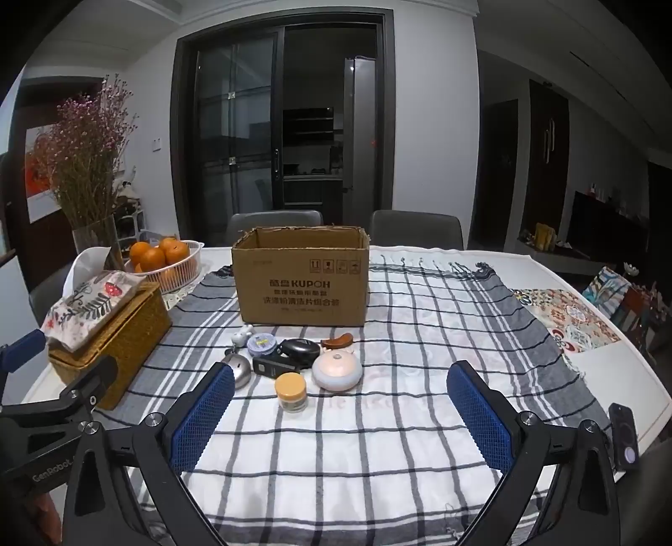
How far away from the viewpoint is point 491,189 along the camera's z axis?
2763 millimetres

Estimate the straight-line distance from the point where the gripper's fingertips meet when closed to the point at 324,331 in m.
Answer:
0.33

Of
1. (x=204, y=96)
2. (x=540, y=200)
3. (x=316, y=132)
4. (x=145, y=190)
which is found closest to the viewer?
(x=204, y=96)

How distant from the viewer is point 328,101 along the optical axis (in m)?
2.86

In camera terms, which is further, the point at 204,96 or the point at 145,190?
the point at 145,190

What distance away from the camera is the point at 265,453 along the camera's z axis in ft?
0.81

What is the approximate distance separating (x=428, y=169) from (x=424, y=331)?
1375 millimetres

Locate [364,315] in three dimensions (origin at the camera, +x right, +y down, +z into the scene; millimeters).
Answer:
(44, 46, 453)

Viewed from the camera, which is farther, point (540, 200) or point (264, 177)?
point (540, 200)

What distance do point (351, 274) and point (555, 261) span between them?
2795 mm

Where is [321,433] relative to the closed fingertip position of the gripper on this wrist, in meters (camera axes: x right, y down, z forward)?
(-0.024, 0.137, 0.149)

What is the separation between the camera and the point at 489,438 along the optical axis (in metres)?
0.07

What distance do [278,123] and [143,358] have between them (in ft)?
5.25

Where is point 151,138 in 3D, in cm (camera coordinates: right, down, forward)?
(-139.1, -111.2, 128.7)

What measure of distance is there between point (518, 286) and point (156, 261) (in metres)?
0.98

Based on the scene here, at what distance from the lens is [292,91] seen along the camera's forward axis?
2776 mm

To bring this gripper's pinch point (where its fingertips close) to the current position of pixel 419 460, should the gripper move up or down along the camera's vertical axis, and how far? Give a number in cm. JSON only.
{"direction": "down", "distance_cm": 15.9}

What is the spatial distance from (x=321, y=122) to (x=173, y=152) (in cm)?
235.9

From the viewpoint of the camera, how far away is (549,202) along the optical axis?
212.6cm

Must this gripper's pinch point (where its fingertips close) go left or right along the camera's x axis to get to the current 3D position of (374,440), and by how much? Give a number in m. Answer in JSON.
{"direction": "right", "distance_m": 0.041}

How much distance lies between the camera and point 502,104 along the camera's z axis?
212.1 centimetres

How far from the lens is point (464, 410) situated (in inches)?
3.45

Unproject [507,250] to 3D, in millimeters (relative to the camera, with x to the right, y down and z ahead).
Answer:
(2020, -472, 2623)

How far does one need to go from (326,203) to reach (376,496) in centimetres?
354.8

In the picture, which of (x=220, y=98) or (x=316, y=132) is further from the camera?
(x=316, y=132)

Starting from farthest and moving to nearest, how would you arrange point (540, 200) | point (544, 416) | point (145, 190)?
1. point (540, 200)
2. point (145, 190)
3. point (544, 416)

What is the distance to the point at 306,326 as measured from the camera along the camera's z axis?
0.47 metres
